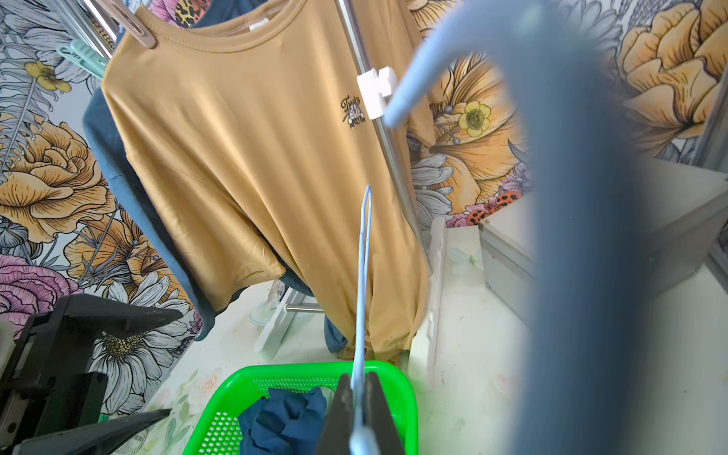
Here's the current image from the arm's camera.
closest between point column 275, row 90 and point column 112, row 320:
point column 112, row 320
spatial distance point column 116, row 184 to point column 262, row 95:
7.1 inches
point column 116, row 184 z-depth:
10.5 inches
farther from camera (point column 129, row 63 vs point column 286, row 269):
point column 286, row 269
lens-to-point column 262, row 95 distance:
12.2 inches
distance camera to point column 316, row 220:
15.1 inches
